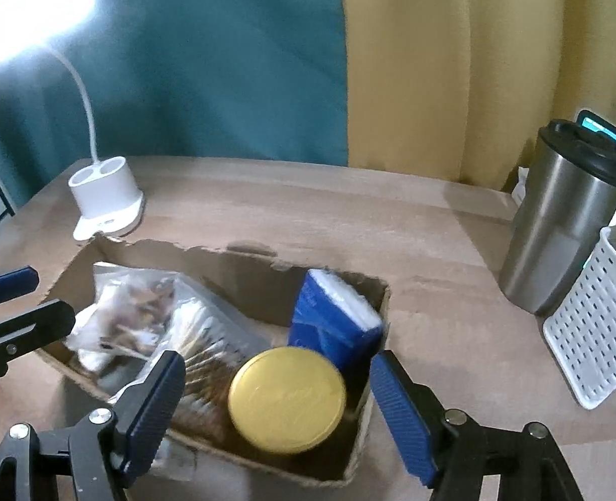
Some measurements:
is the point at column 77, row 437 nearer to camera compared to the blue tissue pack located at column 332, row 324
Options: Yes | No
Yes
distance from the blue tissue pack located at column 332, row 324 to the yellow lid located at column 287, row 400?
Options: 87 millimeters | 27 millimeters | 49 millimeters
49 millimeters
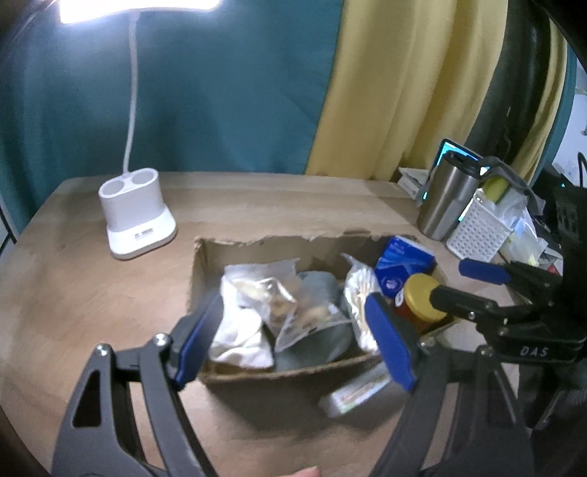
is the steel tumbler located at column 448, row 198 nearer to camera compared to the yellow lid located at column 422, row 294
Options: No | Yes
No
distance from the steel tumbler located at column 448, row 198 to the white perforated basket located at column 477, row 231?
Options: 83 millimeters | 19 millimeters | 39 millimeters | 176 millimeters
83 millimeters
